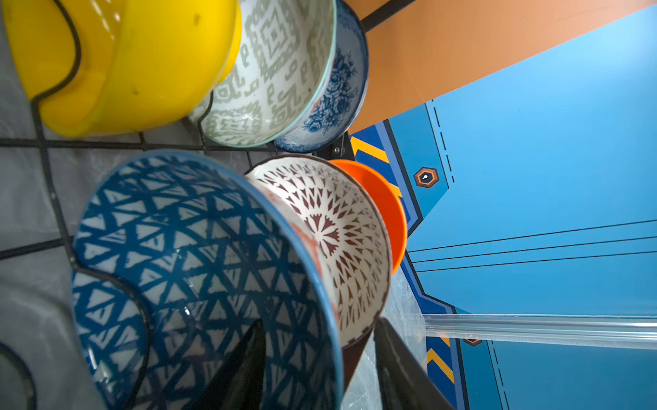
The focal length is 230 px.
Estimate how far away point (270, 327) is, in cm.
11.1
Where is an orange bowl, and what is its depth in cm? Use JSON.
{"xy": [370, 180], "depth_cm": 19.9}
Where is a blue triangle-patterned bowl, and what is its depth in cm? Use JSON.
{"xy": [165, 249], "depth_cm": 11.5}
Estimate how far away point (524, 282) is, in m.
0.534
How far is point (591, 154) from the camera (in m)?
0.364
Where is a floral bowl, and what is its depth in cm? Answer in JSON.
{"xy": [325, 124], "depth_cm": 21.4}
